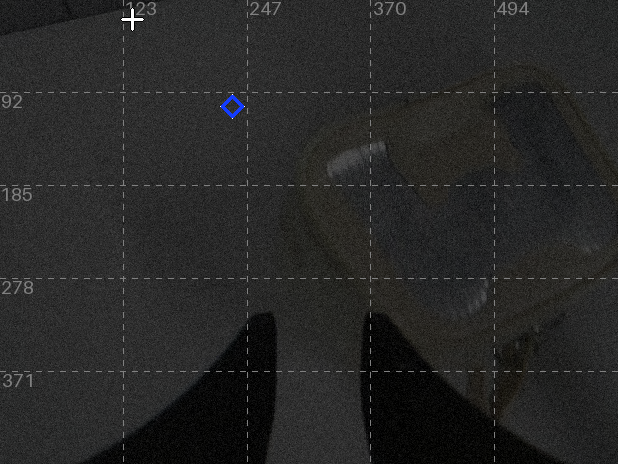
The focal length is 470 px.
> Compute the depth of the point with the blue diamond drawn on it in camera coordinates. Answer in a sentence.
The point with the blue diamond drawn on it sits about 40.4 centimeters away.
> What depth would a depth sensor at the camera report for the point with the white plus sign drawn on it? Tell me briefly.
Roughly 42.0 centimeters from the viewpoint.
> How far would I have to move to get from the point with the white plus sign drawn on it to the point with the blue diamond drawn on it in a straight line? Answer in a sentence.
I get 12.0 centimeters.
